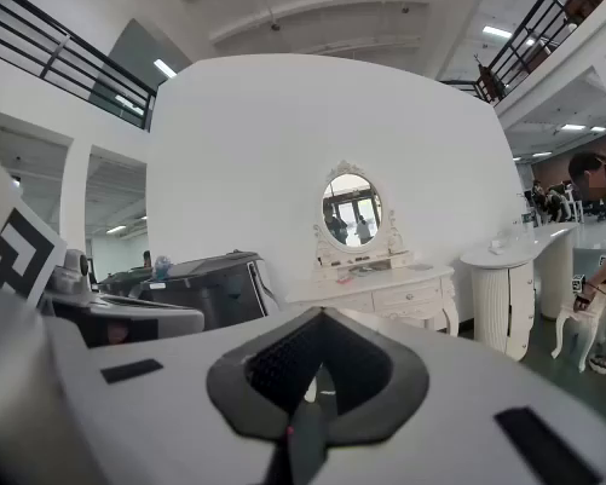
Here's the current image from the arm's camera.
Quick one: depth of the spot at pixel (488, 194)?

Around 108.4 centimetres.

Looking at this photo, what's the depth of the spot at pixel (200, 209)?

Around 162.1 centimetres.

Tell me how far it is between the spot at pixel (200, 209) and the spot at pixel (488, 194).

Around 262.3 centimetres.

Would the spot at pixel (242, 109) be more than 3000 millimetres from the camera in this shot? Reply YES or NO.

NO.

